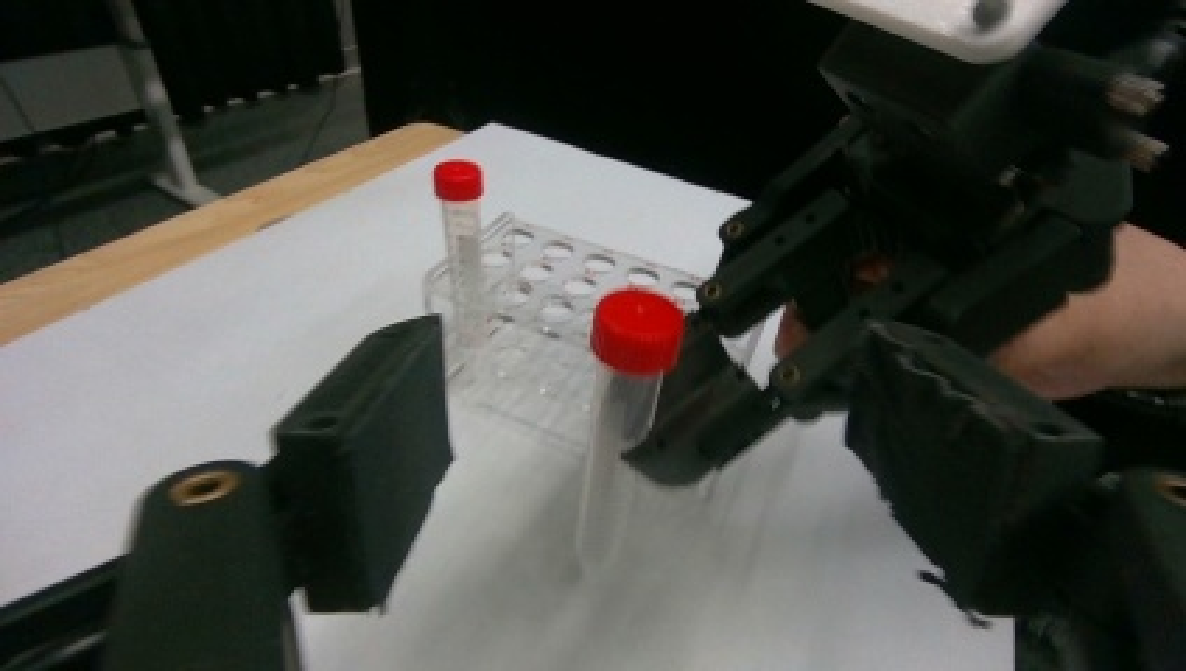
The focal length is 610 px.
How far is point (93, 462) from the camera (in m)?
0.277
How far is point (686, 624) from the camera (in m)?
0.244
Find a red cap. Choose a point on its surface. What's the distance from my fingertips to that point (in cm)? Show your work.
Where the fingertips would meet: at (644, 376), depth ≈ 11.4 cm
Red cap: at (636, 314), depth ≈ 14.1 cm
Ahead = object depth − fingertip depth = 14.1 − 11.4 = 2.7 cm
Right of the fingertips ≈ 0.0 cm
Down from the fingertips ≈ -1.3 cm
Straight-line distance = √(ahead² + right² + down²) = √(2.7² + 0.0² + (-1.3)²) = 3.0 cm
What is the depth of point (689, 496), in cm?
29.3
